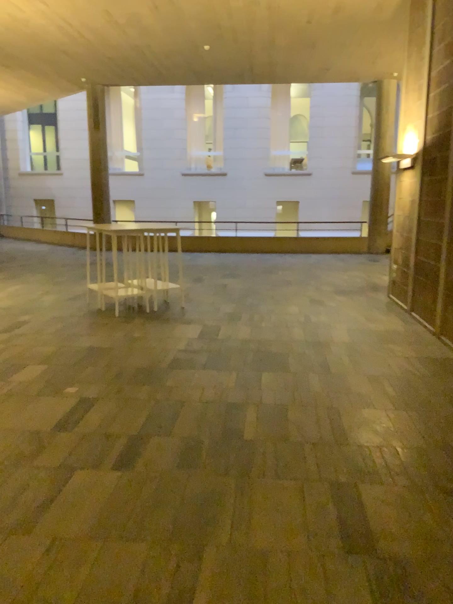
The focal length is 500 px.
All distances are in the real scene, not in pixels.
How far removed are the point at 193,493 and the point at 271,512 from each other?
435 millimetres

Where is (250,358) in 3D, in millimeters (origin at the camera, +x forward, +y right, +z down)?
(4969, 242, 623)

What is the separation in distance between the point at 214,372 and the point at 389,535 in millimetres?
2398

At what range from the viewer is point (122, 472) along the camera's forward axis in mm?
2926

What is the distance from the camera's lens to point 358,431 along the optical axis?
3441 millimetres

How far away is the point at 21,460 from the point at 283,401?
191cm

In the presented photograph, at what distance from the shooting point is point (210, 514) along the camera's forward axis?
8.33 ft

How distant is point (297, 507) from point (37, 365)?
298 centimetres

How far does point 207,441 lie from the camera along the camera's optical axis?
3293mm

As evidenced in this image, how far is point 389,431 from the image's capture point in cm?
345

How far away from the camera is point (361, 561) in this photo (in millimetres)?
2215

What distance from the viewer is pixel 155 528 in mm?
2434

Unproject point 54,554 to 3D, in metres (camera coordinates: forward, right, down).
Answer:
(2.25, -0.76, 1.16)

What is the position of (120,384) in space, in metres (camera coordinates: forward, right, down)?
(4.27, -0.89, 0.75)

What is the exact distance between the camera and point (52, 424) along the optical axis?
11.5ft

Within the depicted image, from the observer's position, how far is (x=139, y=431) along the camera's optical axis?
3.42 meters

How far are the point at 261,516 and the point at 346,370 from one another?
7.70 feet
